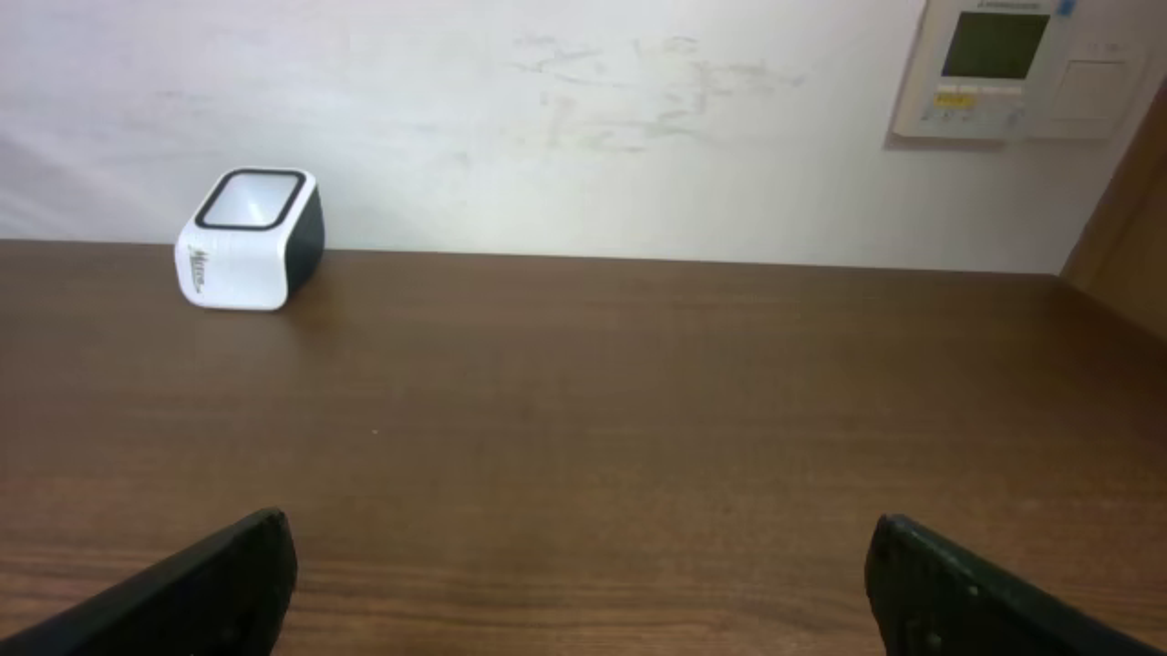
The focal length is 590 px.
width of the scanner near (250, 237) in scene	12.1 cm
the wall control panel near (1012, 68)–the scanner near (250, 237) distance	70.3 cm
shallower of the wall control panel near (1012, 68) and the scanner near (250, 237)	the scanner
